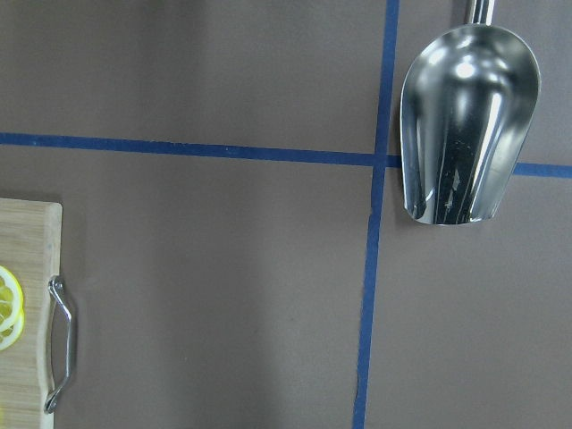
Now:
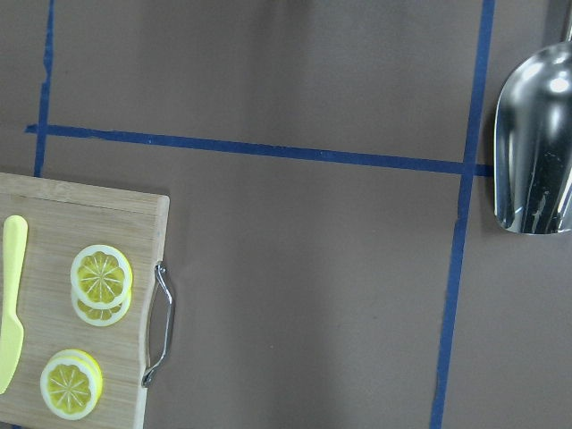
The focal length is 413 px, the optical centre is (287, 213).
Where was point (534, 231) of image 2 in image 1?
[445, 221]
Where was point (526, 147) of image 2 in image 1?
[434, 136]
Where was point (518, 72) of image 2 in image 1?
[424, 57]
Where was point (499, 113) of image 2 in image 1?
[404, 101]
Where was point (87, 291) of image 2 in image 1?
out of view
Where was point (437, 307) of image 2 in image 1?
[355, 304]
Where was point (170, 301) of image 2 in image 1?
[69, 319]
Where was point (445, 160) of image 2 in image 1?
[356, 152]
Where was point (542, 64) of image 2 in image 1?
[446, 48]
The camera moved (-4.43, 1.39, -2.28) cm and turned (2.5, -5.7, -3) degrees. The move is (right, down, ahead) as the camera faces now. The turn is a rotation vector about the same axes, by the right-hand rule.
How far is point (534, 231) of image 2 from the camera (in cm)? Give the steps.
Same point in image 1: (445, 221)
Lens distortion: small
Corrected for the turn = (445, 221) rotated by (-2.5, 5.7, 3) degrees = (493, 250)
Parallax in x = 493 - 534 = -41 px
Pixels from centre = 493 - 287 = 206 px
Depth = (focal length * move right - pixels from centre * move ahead) / parallax = (413 * (-4.43) - 206 * (-2.28)) / (-41) = (-1829.59 - (-469.68)) / (-41) = -1359.91 / (-41) = 33.2 cm
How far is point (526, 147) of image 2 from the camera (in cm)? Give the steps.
Same point in image 1: (434, 136)
Lens distortion: small
Corrected for the turn = (434, 136) rotated by (-2.5, 5.7, 3) degrees = (484, 161)
Parallax in x = 484 - 526 = -42 px
Pixels from centre = 484 - 287 = 197 px
Depth = (focal length * move right - pixels from centre * move ahead) / parallax = (413 * (-4.43) - 197 * (-2.28)) / (-42) = (-1829.59 - (-449.16)) / (-42) = -1380.43 / (-42) = 32.9 cm
